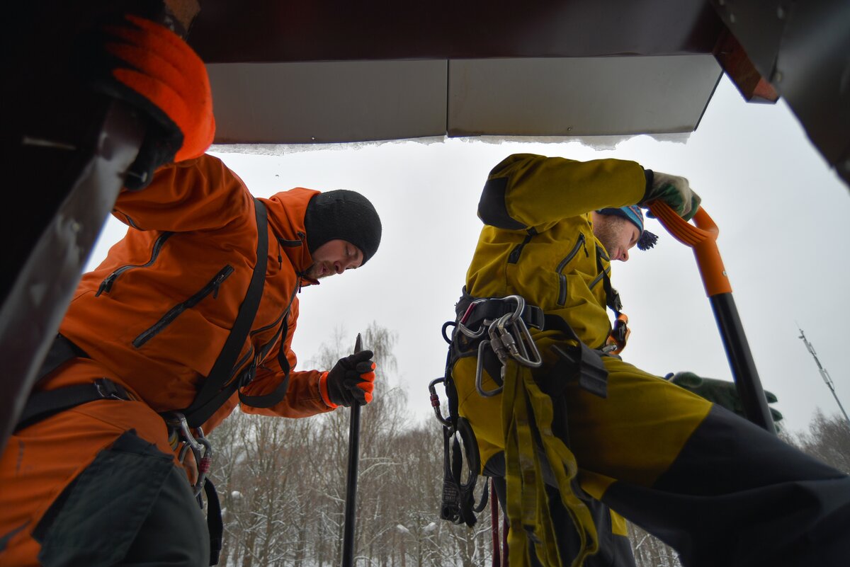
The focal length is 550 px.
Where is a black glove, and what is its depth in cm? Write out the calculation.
Position in the image: (718, 392)
Edges: (667, 374), (781, 413)
Size in pixels = √((781 - 667)² + (413 - 374)²) = 120 px
Actual size ≈ 25.1 cm
Distance from the camera = focal length · actual size / size in pixels = 550 · 25.1 / 120 = 115.0 cm
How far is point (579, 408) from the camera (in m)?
0.95
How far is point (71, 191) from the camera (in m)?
0.47
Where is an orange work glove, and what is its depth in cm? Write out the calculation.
Position in the image: (156, 90)
Edges: (122, 17), (187, 158)
Size in pixels = √((187 - 122)² + (158 - 17)²) = 155 px
Actual size ≈ 15.8 cm
Distance from the camera = focal length · actual size / size in pixels = 550 · 15.8 / 155 = 56.1 cm
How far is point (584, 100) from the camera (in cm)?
123.3
